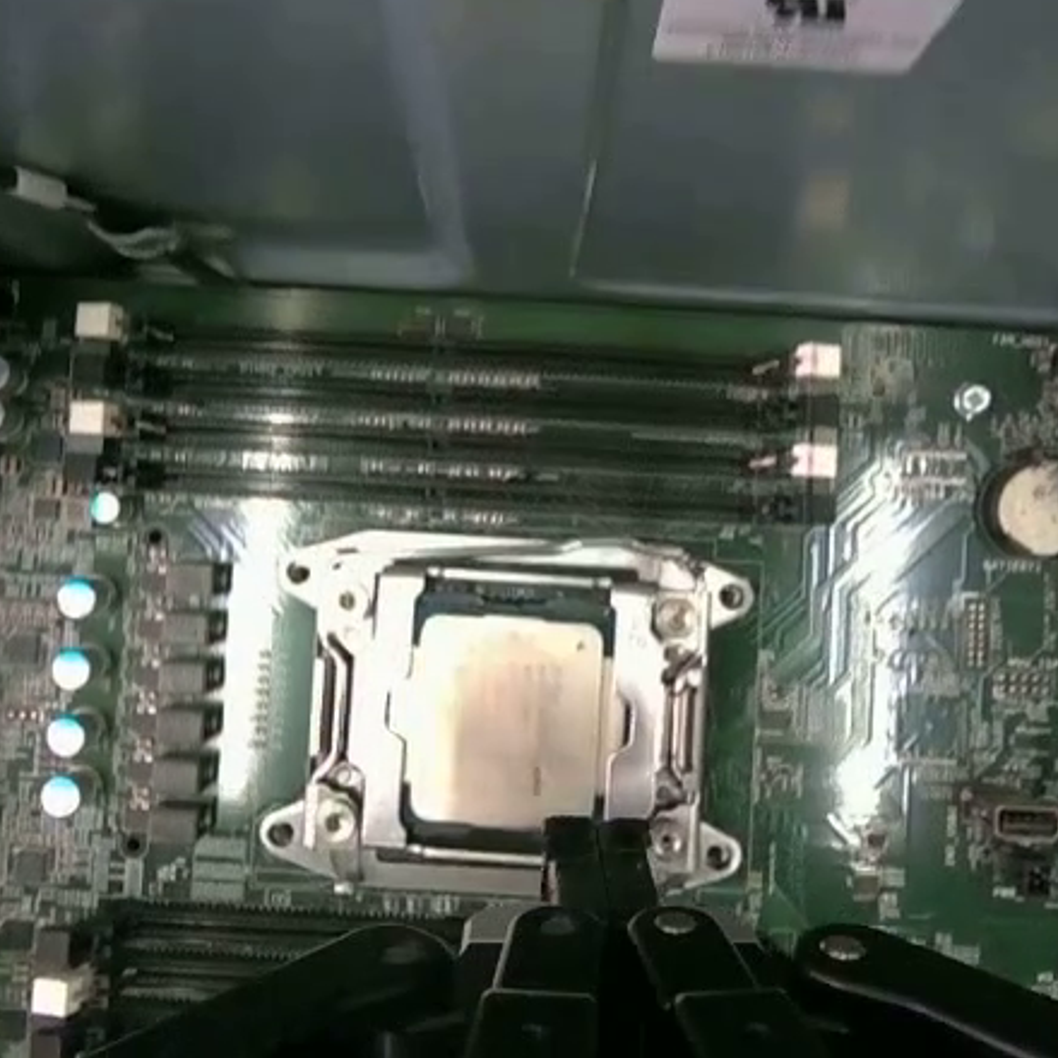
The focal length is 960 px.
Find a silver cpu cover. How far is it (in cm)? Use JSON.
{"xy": [510, 681], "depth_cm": 19.8}
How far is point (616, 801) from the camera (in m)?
0.197
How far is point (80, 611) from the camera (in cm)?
19.8
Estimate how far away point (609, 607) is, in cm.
20.2
